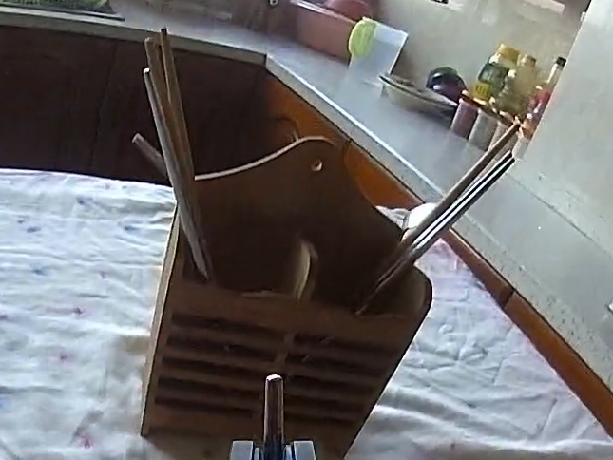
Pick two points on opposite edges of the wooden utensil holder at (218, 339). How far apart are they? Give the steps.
Physical size ≈ 16.3 cm
Edge pixels: (160, 279), (429, 304)
Size in pixels = √((429 − 160)² + (304 − 279)²) = 270 px
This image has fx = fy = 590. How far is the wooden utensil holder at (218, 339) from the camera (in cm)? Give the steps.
Distance from the camera = focal length × physical size ÷ size in pixels = 590 × 16.3 ÷ 270 = 35.6 cm
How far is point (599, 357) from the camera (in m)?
0.597
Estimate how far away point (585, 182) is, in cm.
98.7
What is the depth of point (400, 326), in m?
0.359
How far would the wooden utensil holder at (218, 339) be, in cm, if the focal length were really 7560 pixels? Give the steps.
Distance from the camera = focal length × physical size ÷ size in pixels = 7560 × 16.3 ÷ 270 = 456.4 cm
